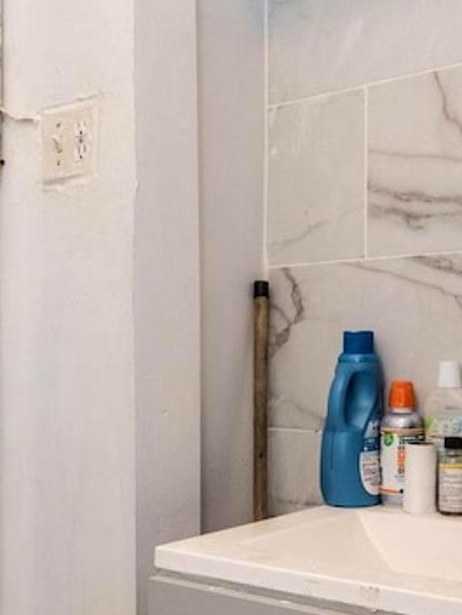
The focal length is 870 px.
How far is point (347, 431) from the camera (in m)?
1.326
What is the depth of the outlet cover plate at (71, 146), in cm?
124.3
